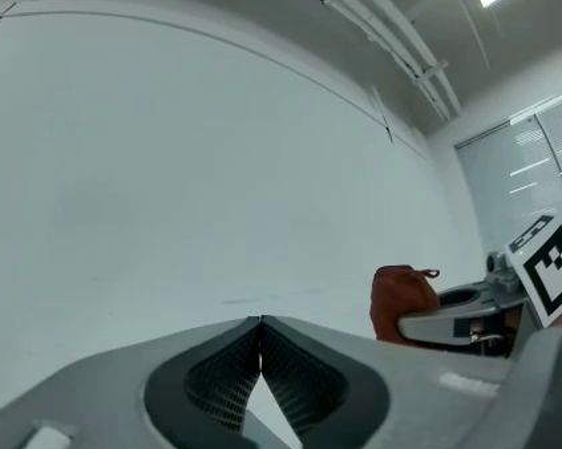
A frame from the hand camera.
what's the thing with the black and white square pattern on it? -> It's a white panel with a printed fiducial-style marker.
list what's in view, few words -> gripper fingers, reddish-brown cloth item, second gripper-like device, marker panel, white wall, pipes, window
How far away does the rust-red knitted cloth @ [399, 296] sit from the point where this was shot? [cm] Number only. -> 19.9
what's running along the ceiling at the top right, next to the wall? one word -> Pipes
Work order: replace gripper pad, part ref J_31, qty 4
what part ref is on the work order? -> The part ref is J_31.
